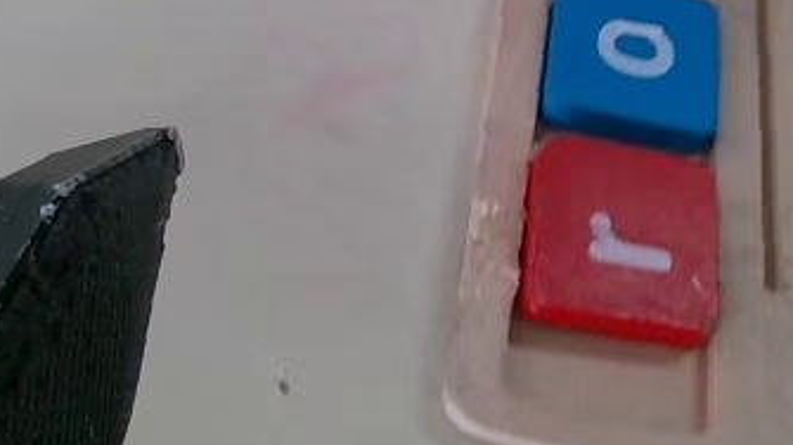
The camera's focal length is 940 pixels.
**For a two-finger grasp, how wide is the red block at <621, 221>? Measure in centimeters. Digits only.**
3.2

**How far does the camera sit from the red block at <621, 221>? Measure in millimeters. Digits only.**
154

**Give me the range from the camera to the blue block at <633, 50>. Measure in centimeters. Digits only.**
17.2

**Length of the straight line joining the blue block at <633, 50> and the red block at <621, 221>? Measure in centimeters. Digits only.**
3.5

